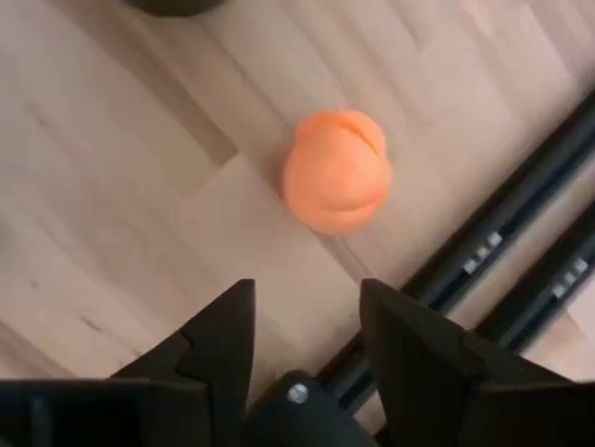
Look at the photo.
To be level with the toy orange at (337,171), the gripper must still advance 6.7 centimeters.
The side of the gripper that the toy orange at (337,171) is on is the right.
